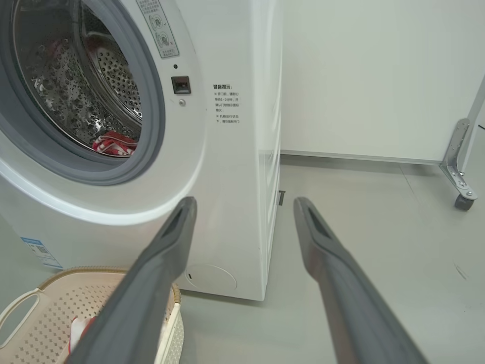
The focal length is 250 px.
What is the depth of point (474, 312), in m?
0.475
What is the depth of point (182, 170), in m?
0.363
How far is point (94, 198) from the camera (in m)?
0.447
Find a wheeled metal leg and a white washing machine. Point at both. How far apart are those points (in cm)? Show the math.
Wheeled metal leg: at (467, 196), depth ≈ 68.3 cm
White washing machine: at (114, 107), depth ≈ 70.5 cm
Gap in the image plane ≈ 103.7 cm
Depth gap = 70.5 − 68.3 = 2.2 cm
Distance = √(gap in the image plane² + depth gap²) = √(103.7² + 2.2²) = 103.7 cm
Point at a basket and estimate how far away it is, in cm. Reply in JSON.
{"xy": [74, 292], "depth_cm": 47.7}
